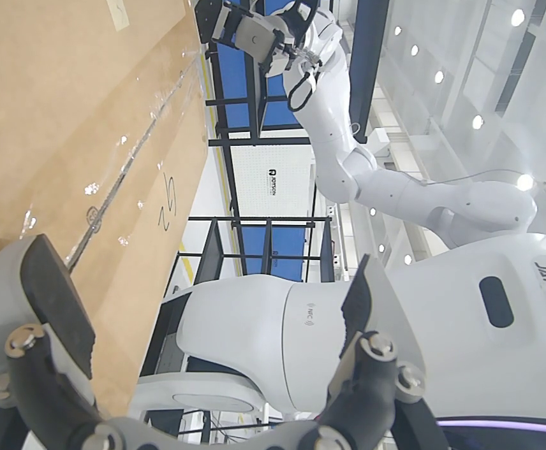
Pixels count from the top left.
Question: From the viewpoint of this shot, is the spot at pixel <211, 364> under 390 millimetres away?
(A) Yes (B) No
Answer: (B) No

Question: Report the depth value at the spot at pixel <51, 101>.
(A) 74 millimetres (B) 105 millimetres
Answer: (B) 105 millimetres

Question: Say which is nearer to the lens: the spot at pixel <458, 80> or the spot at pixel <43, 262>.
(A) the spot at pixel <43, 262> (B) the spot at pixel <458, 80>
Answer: (A) the spot at pixel <43, 262>

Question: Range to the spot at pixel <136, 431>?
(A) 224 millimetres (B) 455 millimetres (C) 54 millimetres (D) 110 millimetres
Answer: (C) 54 millimetres

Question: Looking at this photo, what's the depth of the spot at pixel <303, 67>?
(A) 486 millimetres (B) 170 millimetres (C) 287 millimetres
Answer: (A) 486 millimetres

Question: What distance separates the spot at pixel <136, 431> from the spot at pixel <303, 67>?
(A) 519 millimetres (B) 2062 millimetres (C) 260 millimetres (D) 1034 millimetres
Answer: (A) 519 millimetres

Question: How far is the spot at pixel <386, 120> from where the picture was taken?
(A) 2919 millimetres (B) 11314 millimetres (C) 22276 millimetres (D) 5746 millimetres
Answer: (D) 5746 millimetres

